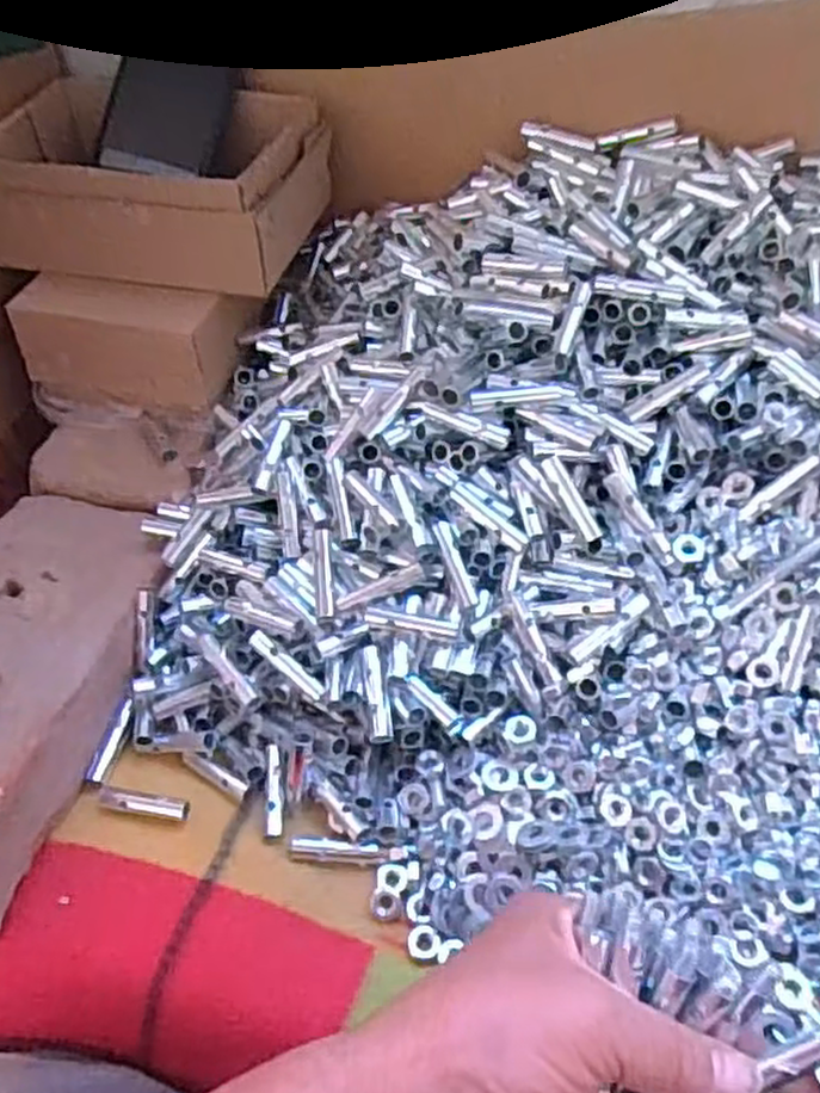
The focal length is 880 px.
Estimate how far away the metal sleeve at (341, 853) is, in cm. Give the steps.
Endpoints: (287, 846), (394, 859)
Physical size ~ 4.9 cm
Size in the image = sqrt((394 - 287)**2 + (859 - 846)**2) = 108 px
Depth = focal length * physical size / size in the image = 880 * 4.9 / 108 = 39.9 cm
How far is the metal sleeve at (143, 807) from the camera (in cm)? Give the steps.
Endpoints: (97, 797), (189, 813)
Physical size ~ 4.4 cm
Size in the image = sqrt((189 - 97)**2 + (813 - 797)**2) = 93 px
Depth = focal length * physical size / size in the image = 880 * 4.4 / 93 = 41.6 cm
